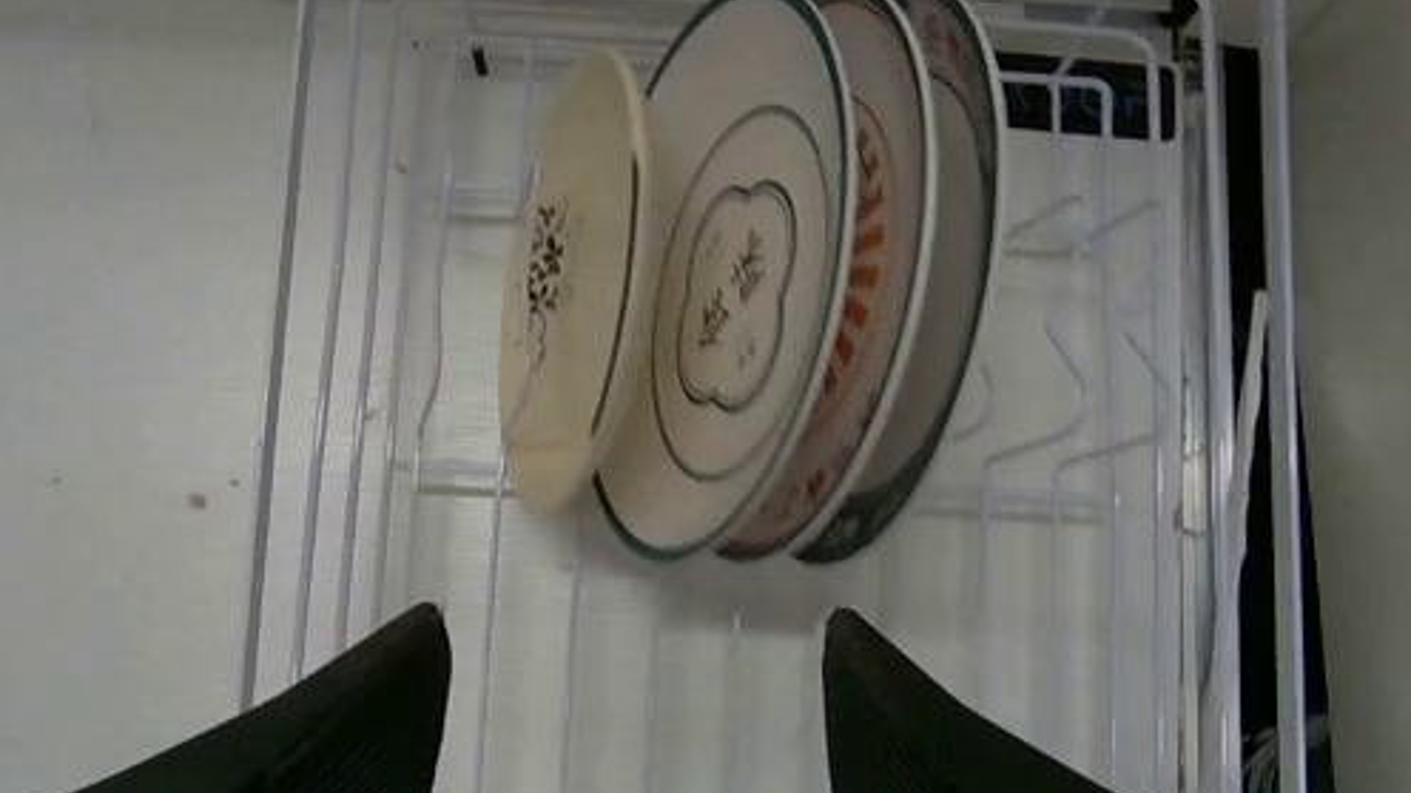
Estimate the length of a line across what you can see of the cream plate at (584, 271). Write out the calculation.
Actual size ~ 14.3 cm
Edges: (546, 509), (617, 51)
Apparent size = sqrt((617 - 546)**2 + (509 - 51)**2) = 463 px
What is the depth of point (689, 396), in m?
0.37
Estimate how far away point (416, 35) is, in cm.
45.6
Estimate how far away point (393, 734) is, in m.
0.12
